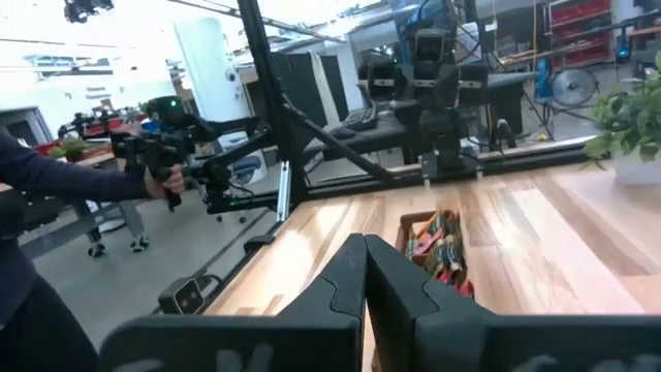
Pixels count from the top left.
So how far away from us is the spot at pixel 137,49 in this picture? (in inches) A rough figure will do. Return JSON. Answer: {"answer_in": 176}
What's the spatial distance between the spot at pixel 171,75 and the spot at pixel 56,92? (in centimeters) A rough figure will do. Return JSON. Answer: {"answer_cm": 142}
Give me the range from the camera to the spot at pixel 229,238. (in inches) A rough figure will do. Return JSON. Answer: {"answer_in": 120}
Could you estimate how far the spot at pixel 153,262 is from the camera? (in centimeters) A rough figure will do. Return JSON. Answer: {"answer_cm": 289}
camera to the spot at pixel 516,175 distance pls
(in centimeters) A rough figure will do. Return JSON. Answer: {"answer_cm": 67}
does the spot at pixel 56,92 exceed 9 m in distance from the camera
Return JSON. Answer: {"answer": false}
